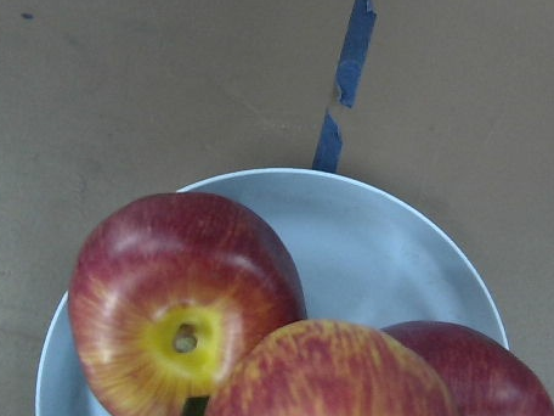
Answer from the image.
Operator: Point (312,215) is how far from the camera?
Robot: around 9 inches
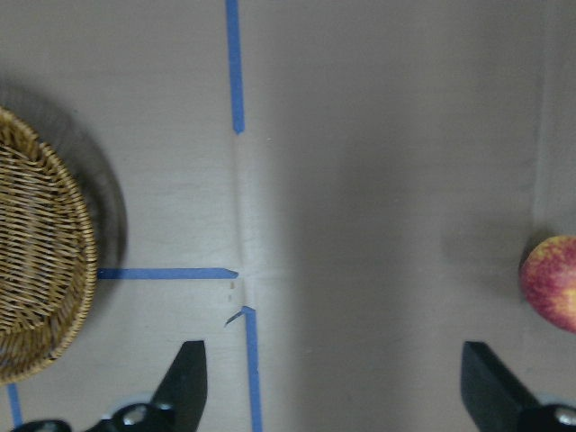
Operator: Point (323,74) is how far from the camera?
Robot: around 13 inches
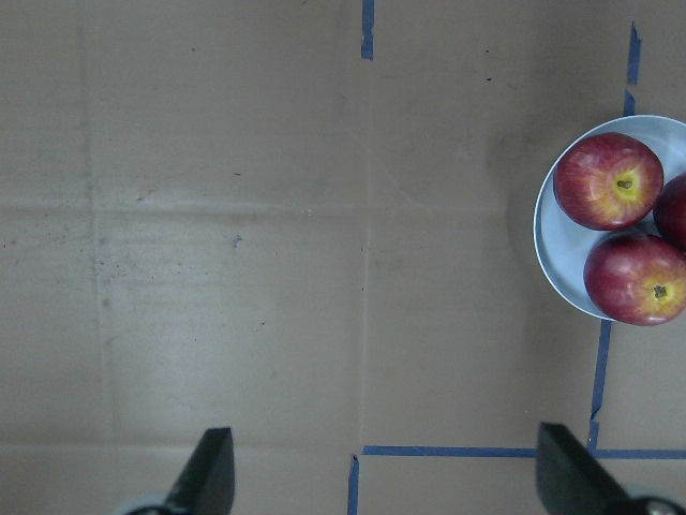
Operator: Point (128,186) is how far from the camera?
Robot: around 18 inches
